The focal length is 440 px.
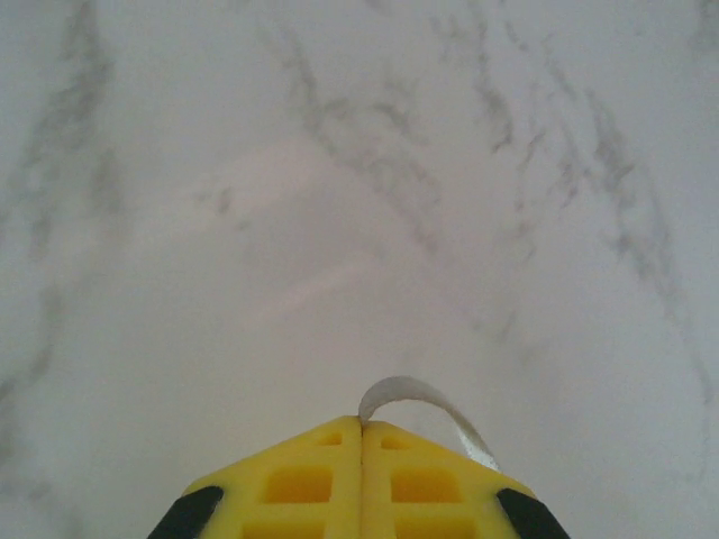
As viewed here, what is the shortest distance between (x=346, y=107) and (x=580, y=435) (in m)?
0.13

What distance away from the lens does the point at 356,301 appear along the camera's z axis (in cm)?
12.6

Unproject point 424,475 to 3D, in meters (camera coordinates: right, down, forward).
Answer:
(0.011, 0.033, 0.072)

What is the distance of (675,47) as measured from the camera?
207 millimetres

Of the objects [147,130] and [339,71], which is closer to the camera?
[147,130]

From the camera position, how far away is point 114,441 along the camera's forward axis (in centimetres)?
9.9

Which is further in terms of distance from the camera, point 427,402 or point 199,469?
point 427,402

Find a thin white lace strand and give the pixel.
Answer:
(396, 389)

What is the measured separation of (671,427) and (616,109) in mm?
128

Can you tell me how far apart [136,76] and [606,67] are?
7.15 inches

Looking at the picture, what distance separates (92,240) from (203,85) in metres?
0.05

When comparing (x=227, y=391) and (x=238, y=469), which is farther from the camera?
(x=227, y=391)

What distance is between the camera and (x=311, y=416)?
11.6cm

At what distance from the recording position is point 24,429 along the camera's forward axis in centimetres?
9.3

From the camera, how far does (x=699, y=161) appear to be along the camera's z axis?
0.652 feet

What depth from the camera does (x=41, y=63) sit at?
4.22 inches

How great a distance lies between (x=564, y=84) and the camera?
0.17 meters

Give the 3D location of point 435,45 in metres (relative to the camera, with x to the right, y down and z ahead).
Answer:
(0.027, -0.080, 0.154)
